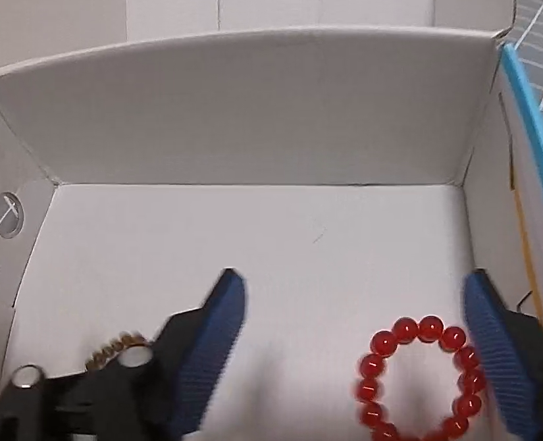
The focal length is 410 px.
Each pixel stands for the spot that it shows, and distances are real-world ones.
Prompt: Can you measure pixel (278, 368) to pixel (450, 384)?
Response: 9.3 cm

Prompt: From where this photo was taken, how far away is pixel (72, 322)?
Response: 25.2 cm

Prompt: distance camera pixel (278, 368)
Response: 21.4 cm

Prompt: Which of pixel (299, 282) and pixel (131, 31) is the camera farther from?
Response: Pixel (131, 31)

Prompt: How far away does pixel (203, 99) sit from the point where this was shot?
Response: 21.9 cm

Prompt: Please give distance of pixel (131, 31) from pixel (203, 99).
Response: 27.6 cm

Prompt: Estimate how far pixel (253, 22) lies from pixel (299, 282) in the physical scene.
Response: 28.2 cm

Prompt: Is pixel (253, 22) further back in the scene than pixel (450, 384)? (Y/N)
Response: Y

